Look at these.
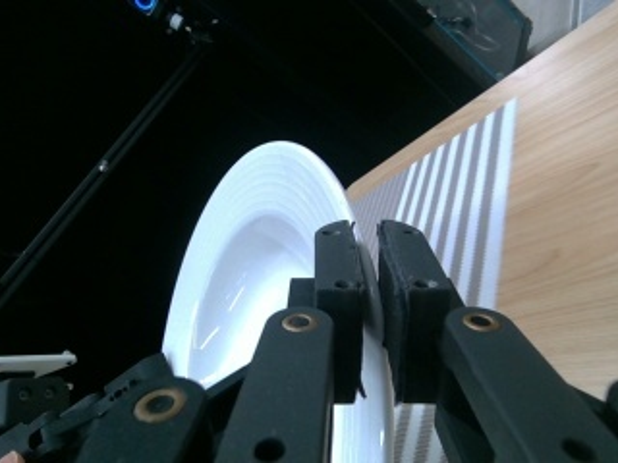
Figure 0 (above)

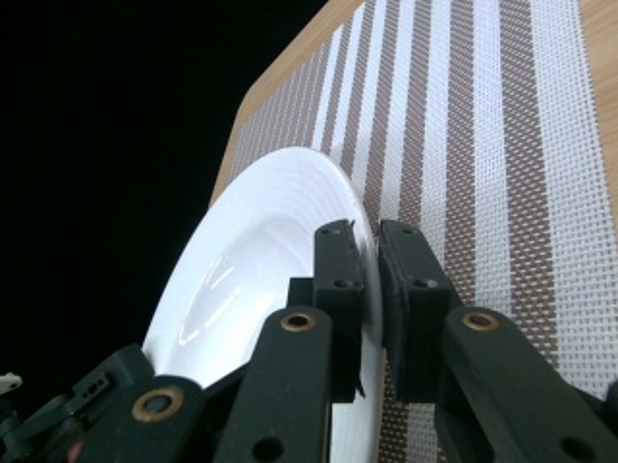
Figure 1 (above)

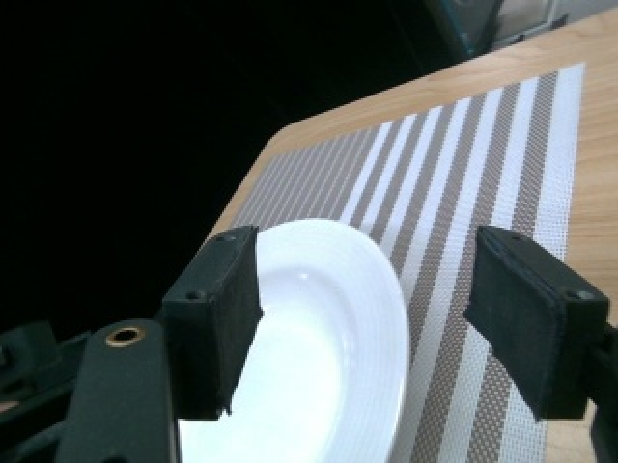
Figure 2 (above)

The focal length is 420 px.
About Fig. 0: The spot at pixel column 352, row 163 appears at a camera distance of 157 centimetres.
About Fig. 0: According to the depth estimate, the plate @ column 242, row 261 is 22 centimetres from the camera.
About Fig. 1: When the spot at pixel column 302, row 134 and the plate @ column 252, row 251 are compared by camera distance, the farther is the spot at pixel column 302, row 134.
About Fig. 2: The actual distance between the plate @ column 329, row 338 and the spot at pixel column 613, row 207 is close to 15 centimetres.
